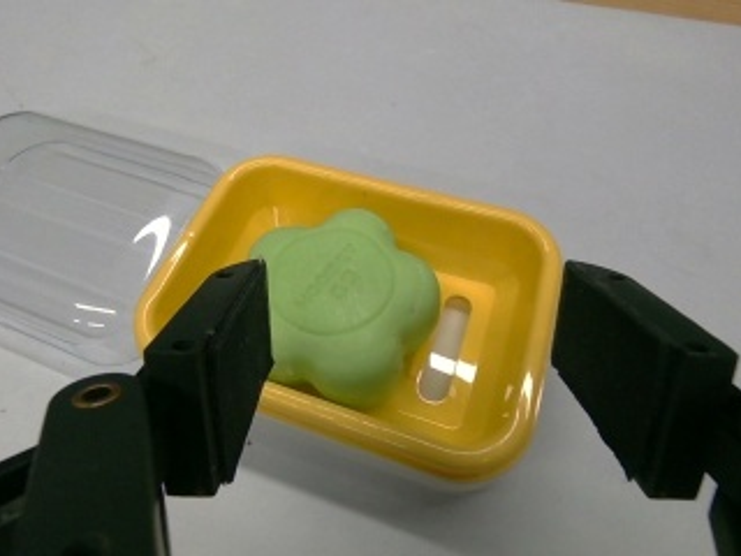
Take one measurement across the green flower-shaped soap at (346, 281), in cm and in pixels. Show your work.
Actual size ≈ 6.4 cm
Opposite edges: (336, 213), (365, 408)
Size in the image = √((365 − 336)² + (408 − 213)²) = 197 px
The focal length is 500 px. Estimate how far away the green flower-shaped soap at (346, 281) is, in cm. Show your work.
Depth = focal length × actual size ÷ size in the image = 500 × 6.4 ÷ 197 = 16.2 cm
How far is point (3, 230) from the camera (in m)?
0.230
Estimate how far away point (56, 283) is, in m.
0.213
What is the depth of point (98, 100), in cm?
27.3
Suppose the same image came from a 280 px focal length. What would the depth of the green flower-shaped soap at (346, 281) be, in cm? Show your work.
Depth = focal length × actual size ÷ size in the image = 280 × 6.4 ÷ 197 = 9.1 cm
